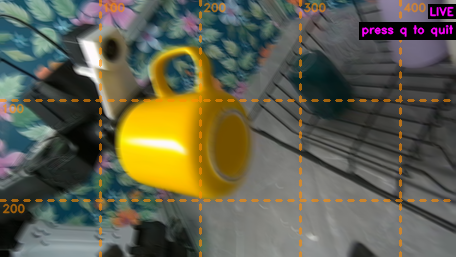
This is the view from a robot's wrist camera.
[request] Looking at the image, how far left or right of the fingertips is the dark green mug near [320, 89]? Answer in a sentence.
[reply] The lateral move that lines the hand up with the dark green mug near [320, 89] is 155 mm to the right.
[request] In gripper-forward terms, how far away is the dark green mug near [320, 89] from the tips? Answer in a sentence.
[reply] Along the tool axis, the dark green mug near [320, 89] sits beyond the tool tip by 319 mm.
